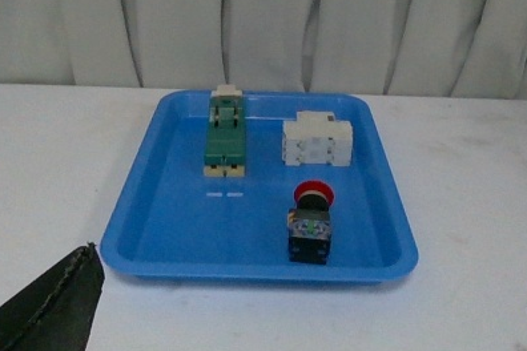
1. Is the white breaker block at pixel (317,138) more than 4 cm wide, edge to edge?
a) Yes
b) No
a
